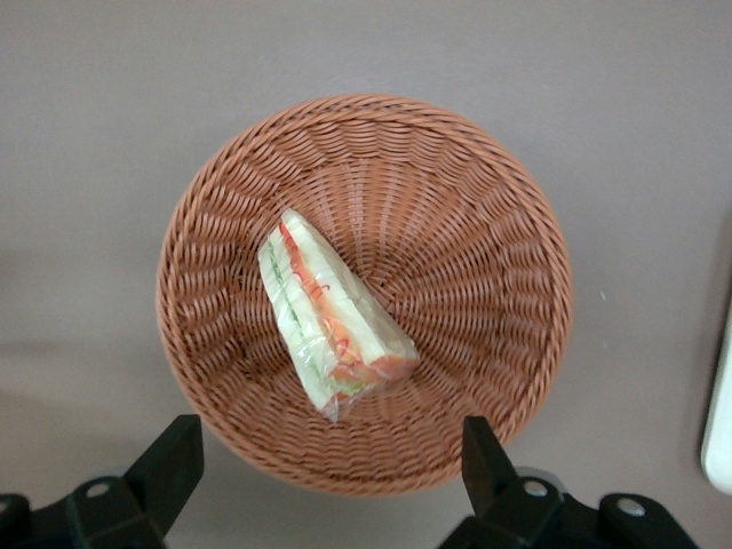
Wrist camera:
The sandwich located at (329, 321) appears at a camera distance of 0.260 meters.
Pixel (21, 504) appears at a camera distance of 0.106 meters.
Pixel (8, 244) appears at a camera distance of 0.361 meters.
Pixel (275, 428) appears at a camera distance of 0.355 meters.
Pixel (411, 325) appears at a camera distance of 0.358 meters.
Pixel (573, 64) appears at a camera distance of 0.326 meters.
